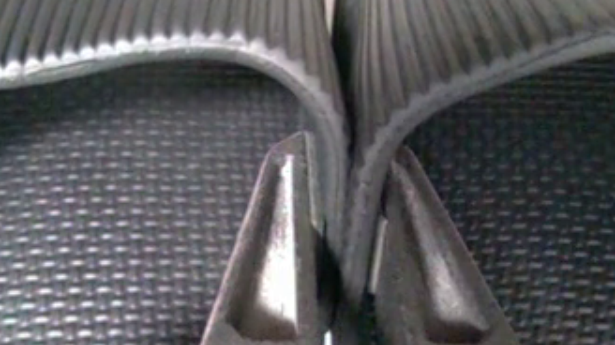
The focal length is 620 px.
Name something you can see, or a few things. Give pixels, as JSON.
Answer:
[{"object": "black slippers", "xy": [132, 75]}]

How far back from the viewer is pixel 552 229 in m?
0.140

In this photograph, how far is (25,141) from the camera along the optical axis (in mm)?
141

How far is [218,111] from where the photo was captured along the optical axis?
147 millimetres

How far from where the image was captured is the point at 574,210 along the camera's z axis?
143 mm

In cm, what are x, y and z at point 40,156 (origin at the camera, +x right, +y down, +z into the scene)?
(-6.2, -0.4, 14.1)

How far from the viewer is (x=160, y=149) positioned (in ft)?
0.473

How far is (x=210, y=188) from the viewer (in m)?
0.140

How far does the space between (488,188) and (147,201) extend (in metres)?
0.079

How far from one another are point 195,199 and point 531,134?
0.083 m

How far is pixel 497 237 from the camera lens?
13.9 centimetres

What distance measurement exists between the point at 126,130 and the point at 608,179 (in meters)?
0.116

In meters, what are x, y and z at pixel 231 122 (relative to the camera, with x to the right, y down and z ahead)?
(-0.018, -0.012, 0.146)

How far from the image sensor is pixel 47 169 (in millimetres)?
141
